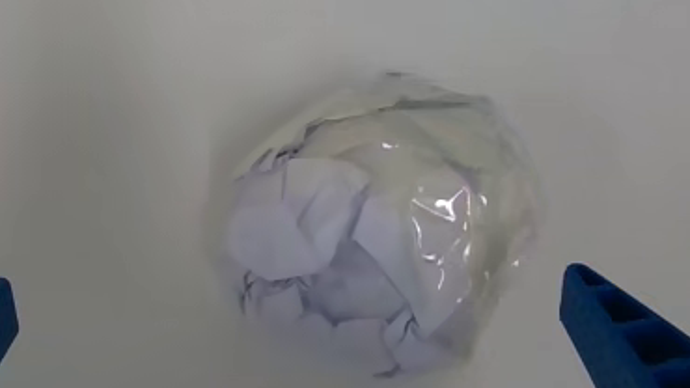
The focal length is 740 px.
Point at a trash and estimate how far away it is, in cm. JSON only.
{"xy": [375, 226], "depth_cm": 15.5}
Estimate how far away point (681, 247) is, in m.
0.23
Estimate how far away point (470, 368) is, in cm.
20.4
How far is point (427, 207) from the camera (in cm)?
15.8
